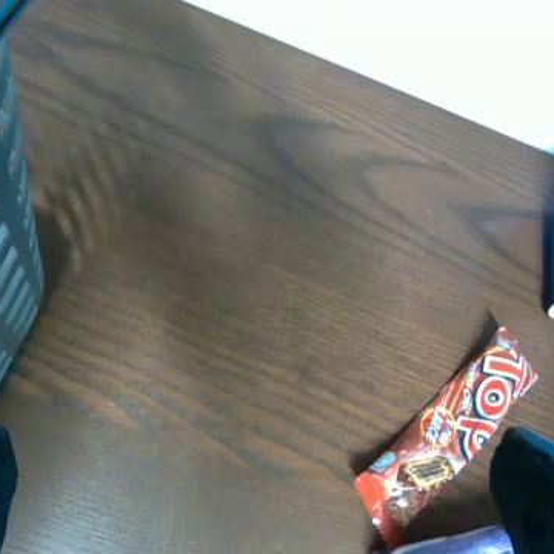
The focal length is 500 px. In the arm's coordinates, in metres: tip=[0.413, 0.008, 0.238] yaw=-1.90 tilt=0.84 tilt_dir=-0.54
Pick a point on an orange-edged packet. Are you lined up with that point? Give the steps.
Orange-edged packet: pixel (445, 436)
Spot straight below the gripper: (162, 462)
Error right in the picture ≈ 0.190 m
Error up in the picture ≈ 0.018 m
Picture right, in the arm's axes = (cos(yaw), sin(yaw)) = (cos(-1.90), sin(-1.90)) = (-0.323, -0.946)
Picture up, in the arm's axes = (-sin(yaw), cos(yaw)) = (0.946, -0.323)
Move = error right · picture right + error up · picture up = 0.190 · (-0.323, -0.946) + 0.018 · (0.946, -0.323) = (-0.044, -0.186) m
New position = tip + move = (0.413, 0.008) + (-0.044, -0.186) = (0.369, -0.178) m
Distance to move = √((-0.044)² + (-0.186)²) = 0.191 m
Lined up (within 0.02 m)? 0.191 ≥ 0.02, so no
